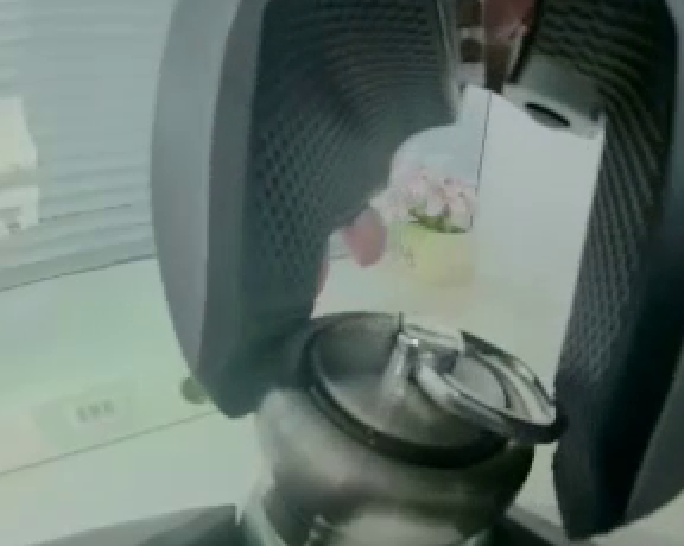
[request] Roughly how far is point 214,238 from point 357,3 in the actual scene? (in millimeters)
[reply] That's roughly 64 mm.
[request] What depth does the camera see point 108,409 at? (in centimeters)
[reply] Around 19.1 cm.
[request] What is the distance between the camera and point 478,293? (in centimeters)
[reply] 50.4 cm, roughly.
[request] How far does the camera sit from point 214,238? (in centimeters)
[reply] Maybe 6.9 cm.
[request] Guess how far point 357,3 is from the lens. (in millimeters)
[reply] Somewhere near 77 mm.
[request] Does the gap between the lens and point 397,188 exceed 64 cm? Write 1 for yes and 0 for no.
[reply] 0
